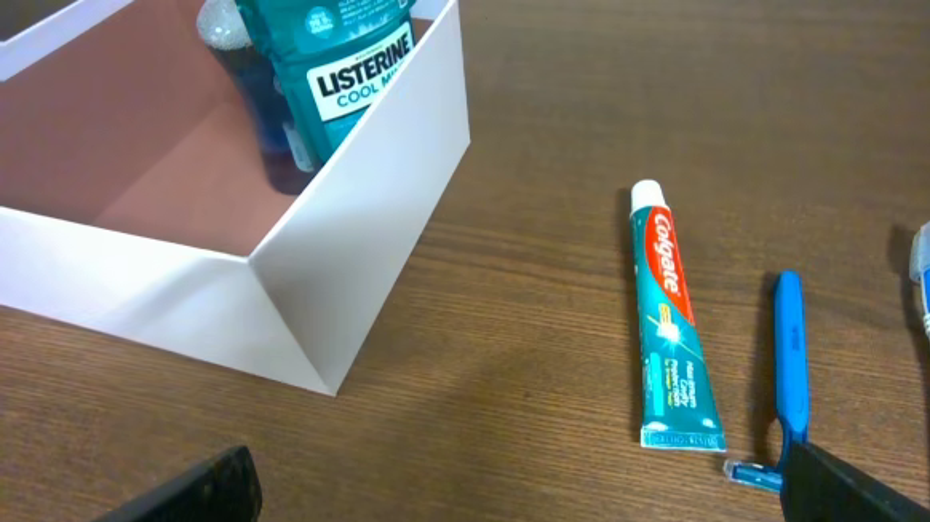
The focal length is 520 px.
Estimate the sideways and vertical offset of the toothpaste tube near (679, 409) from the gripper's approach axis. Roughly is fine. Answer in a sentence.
The in-plane displacement from the gripper axis to the toothpaste tube near (679, 409) amounts to 7cm right and 6cm down.
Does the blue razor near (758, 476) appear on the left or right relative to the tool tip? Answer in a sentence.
To line up with the blue razor near (758, 476), the gripper must shift right.
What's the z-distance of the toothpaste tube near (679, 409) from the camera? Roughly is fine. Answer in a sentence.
As far as I can tell, the toothpaste tube near (679, 409) is 21cm from the camera.
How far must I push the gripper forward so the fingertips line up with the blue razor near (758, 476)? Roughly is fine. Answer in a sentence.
Projected onto the approach axis, the distance from the fingertips to the blue razor near (758, 476) comes to 8cm.
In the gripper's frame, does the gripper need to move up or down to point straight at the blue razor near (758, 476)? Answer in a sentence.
For pointing at the blue razor near (758, 476), the required vertical shift in the gripper's own frame is down.
